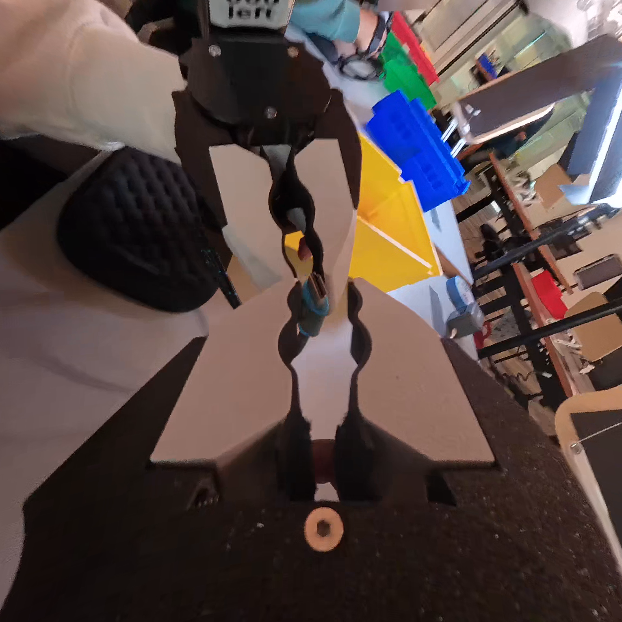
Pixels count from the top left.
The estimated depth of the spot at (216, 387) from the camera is 3.2 inches.
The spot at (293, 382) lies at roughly 3.2 inches from the camera.
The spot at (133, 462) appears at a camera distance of 2.6 inches.
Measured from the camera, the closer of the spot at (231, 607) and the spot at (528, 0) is the spot at (231, 607).
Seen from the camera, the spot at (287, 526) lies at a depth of 2.0 inches.
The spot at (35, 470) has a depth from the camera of 7.5 inches.
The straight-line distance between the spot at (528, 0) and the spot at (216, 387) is 286.6 inches.
